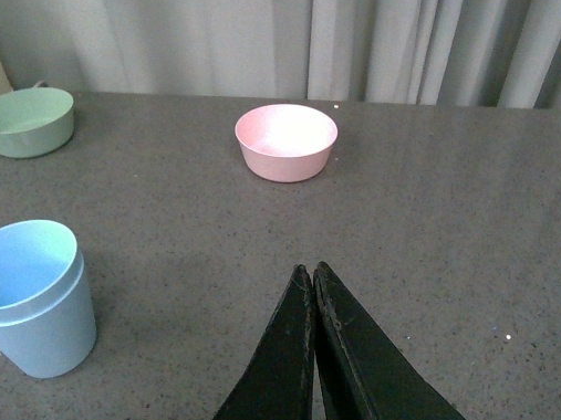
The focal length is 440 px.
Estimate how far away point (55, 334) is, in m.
0.29
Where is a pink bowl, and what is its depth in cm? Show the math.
Location: (286, 140)
Opposite edges: (240, 143), (333, 143)
Size in pixels = 333 - 240 = 93 px
Real size ≈ 11.3 cm
Depth = focal length * real size / size in pixels = 440 * 11.3 / 93 = 53.5 cm
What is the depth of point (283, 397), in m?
0.06
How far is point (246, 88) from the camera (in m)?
0.71
